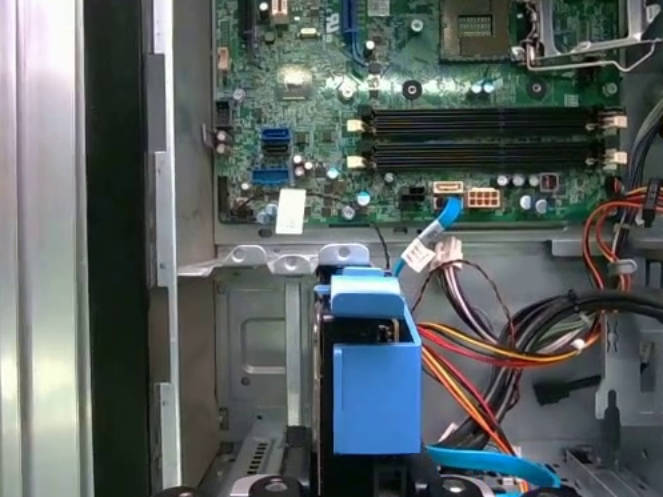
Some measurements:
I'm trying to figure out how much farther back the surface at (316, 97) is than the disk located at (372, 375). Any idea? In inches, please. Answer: 7.8
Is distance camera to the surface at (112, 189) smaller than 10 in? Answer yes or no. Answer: Yes.
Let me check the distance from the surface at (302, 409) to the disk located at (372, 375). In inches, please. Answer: 3.0
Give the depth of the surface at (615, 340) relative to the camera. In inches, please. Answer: 10.9
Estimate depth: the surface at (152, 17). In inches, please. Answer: 6.7
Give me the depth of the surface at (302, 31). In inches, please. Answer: 12.4
